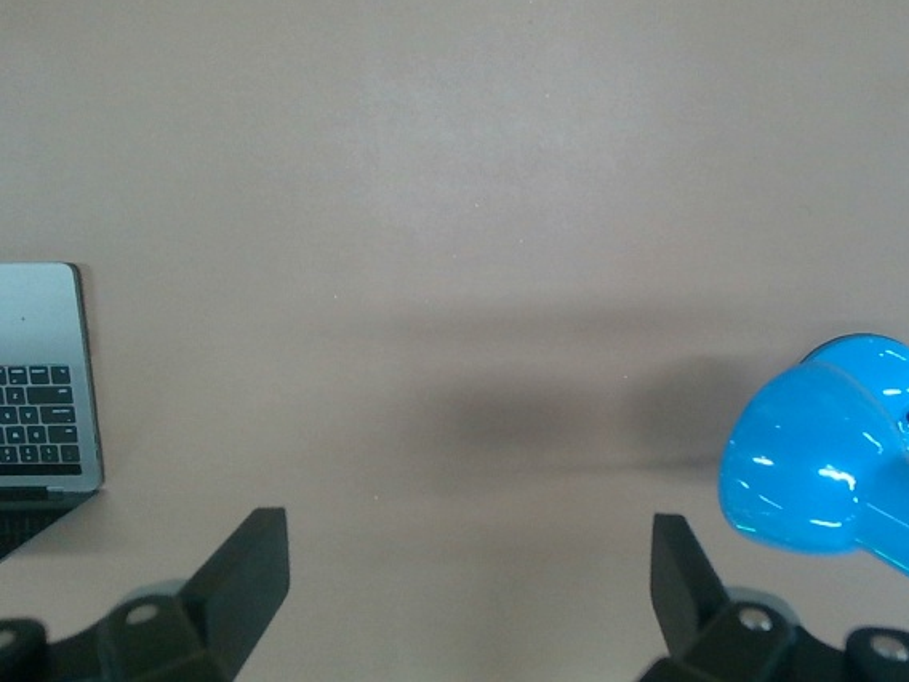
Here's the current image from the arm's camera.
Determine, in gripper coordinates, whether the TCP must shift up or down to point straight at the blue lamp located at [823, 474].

down

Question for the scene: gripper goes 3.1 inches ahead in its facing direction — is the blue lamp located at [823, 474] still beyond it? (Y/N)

Y

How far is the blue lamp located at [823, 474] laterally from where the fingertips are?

right by 17 centimetres

